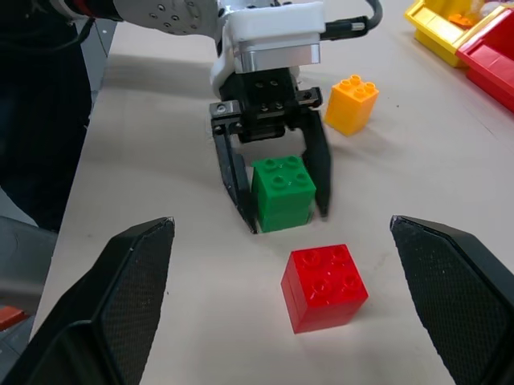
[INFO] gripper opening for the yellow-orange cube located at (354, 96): 4.0 centimeters
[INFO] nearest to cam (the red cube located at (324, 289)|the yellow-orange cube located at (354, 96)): the red cube
